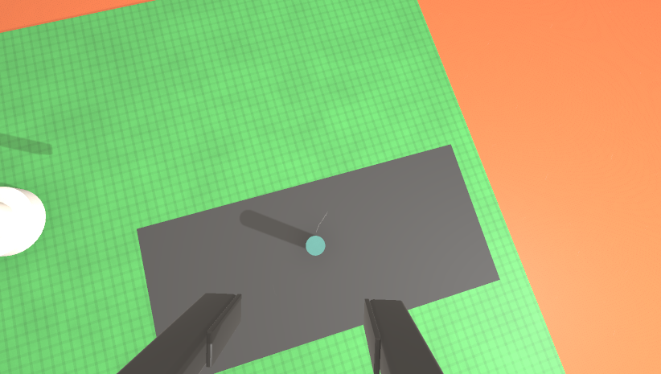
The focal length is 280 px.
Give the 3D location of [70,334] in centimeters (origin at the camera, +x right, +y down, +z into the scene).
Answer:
(-33.2, 18.8, 35.7)

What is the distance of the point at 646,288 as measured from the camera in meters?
1.168

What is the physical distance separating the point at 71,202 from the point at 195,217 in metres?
0.168

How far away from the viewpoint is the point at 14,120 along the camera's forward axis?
0.397 m

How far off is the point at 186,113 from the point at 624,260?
1669mm

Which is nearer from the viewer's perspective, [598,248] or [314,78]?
[314,78]

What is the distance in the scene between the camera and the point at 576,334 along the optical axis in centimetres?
111.8

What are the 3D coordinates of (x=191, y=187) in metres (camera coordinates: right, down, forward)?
(-0.197, 0.000, 0.398)

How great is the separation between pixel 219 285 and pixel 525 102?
1.447m

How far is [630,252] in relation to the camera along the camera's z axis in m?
1.189

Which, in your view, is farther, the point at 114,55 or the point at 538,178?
the point at 538,178

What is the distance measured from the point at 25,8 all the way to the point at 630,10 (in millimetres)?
2759

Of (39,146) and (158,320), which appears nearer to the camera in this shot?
(158,320)

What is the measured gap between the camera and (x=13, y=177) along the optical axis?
0.384 metres

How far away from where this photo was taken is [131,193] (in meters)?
0.391

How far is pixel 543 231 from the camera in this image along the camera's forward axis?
117.9cm

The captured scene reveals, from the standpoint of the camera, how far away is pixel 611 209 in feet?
3.985

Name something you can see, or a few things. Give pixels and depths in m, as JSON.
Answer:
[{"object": "cylinder", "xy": [315, 245], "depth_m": 0.319}]
